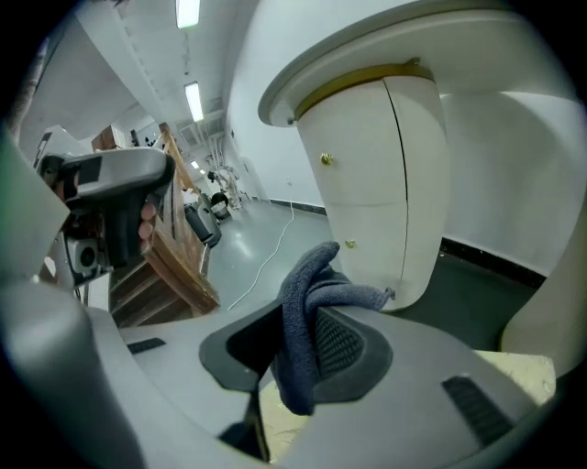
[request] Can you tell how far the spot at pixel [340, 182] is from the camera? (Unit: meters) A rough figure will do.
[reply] about 0.3 metres
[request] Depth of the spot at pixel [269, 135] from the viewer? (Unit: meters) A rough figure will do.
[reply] about 1.5 metres
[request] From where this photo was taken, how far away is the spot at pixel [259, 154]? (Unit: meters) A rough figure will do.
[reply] about 2.0 metres
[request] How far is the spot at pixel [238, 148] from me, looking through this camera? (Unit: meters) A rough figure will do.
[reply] about 2.8 metres
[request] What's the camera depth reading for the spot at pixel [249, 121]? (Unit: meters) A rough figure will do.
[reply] about 1.7 metres
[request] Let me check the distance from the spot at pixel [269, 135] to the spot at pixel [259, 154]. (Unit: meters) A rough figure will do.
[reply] about 0.6 metres
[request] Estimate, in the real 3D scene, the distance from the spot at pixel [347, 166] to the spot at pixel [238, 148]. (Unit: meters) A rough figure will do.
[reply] about 3.4 metres
